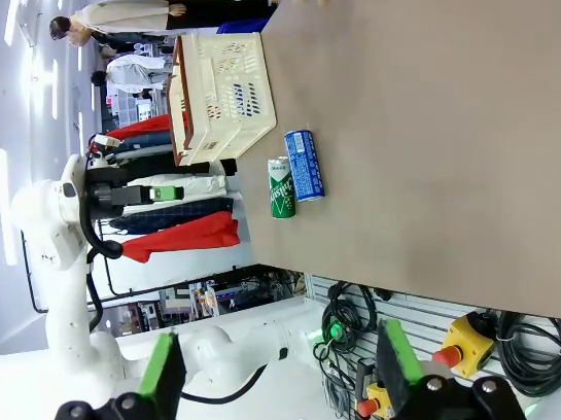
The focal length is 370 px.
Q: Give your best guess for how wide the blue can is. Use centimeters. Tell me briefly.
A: My estimate is 5.3 centimetres.
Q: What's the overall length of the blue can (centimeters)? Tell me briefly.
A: Best guess, 13.1 centimetres.
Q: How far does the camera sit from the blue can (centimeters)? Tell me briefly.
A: I'd estimate 67.6 centimetres.
